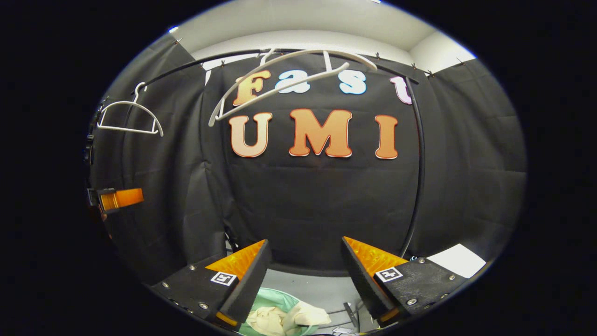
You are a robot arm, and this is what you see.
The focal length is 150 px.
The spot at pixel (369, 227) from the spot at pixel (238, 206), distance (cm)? 96.6 cm
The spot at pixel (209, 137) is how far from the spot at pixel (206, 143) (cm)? 5.8 cm
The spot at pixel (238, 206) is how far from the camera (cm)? 103.6 cm
